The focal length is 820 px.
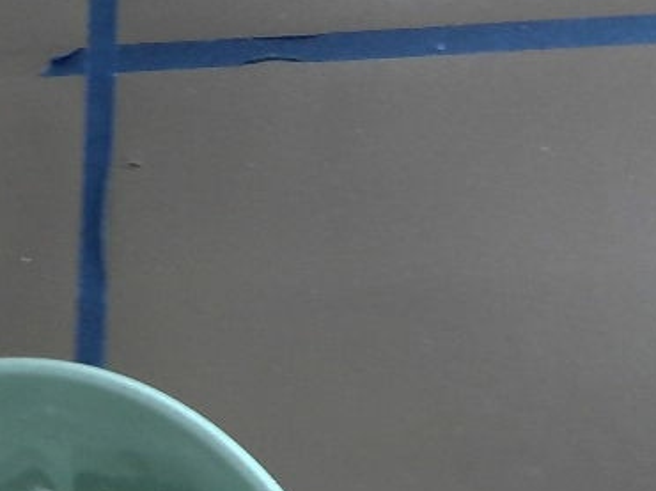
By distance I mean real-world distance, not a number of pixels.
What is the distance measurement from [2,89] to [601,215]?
20.2 centimetres

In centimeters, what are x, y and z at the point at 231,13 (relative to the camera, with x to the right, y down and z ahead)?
(-3.3, -7.9, 27.9)

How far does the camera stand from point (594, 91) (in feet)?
0.89

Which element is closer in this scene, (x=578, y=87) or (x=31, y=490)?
(x=31, y=490)

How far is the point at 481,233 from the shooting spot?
262 mm

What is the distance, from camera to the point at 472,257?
261 mm

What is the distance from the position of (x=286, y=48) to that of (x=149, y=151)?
57 mm

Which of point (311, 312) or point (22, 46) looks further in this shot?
point (22, 46)

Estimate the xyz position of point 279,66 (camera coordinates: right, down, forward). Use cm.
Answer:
(-1.6, -6.0, 27.5)

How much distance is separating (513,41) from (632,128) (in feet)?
0.16

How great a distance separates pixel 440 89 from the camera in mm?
272

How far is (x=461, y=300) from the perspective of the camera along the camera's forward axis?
0.847 feet

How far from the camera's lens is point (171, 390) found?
255 mm

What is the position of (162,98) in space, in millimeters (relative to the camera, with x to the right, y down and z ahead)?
(-55, -49, 274)

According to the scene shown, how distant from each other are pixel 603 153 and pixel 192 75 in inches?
5.38

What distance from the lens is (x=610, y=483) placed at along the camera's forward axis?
9.62 inches

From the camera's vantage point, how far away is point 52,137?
273mm

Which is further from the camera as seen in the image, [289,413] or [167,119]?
[167,119]

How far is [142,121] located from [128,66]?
2.0 cm

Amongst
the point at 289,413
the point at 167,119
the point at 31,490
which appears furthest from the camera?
the point at 167,119

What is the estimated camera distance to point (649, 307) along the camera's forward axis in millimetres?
256

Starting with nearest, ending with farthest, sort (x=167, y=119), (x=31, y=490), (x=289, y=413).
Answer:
1. (x=31, y=490)
2. (x=289, y=413)
3. (x=167, y=119)

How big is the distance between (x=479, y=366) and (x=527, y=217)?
5.0cm
